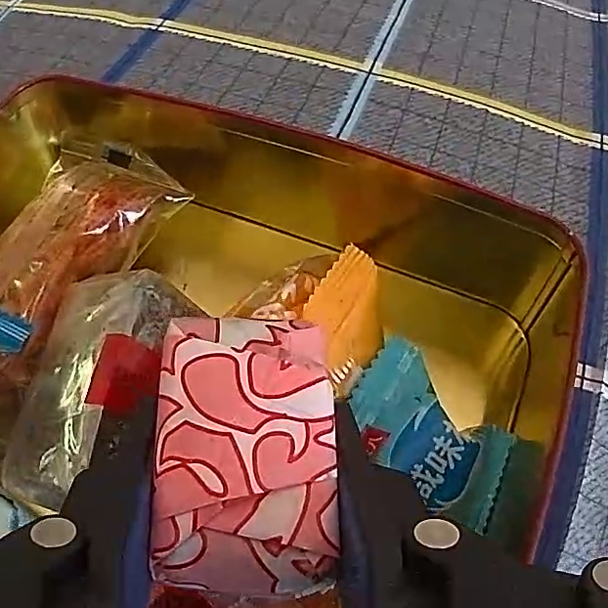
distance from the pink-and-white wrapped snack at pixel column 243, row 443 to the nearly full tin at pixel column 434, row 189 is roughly 9 centimetres
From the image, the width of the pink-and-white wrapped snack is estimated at 3 centimetres.
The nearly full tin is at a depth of 15 centimetres.
